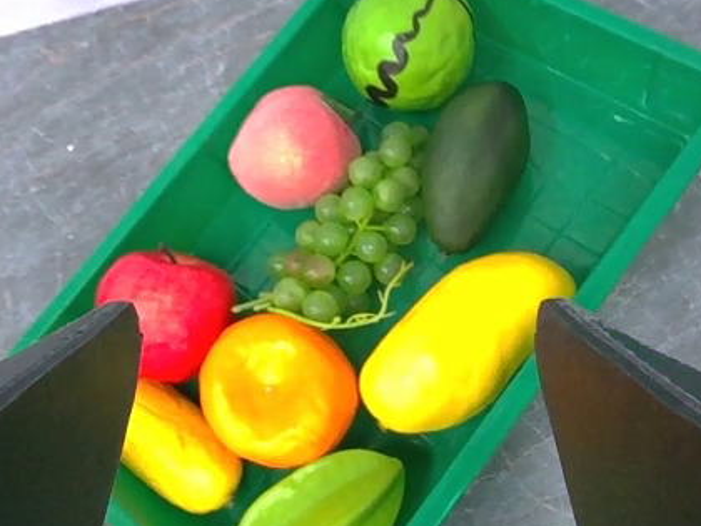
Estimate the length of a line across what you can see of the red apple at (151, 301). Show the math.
Real span ≈ 7.1 cm
Opposite edges: (107, 272), (214, 343)
Span in the image = √((214 − 107)² + (343 − 272)²) = 128 px
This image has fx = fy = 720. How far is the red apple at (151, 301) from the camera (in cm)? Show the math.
Distance from the camera = focal length × real span / span in the image = 720 × 7.1 / 128 = 39.9 cm
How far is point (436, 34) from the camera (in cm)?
39.4
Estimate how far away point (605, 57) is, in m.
0.40
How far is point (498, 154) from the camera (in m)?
0.38
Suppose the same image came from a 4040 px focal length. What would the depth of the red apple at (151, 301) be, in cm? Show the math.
Distance from the camera = focal length × real span / span in the image = 4040 × 7.1 / 128 = 224.1 cm
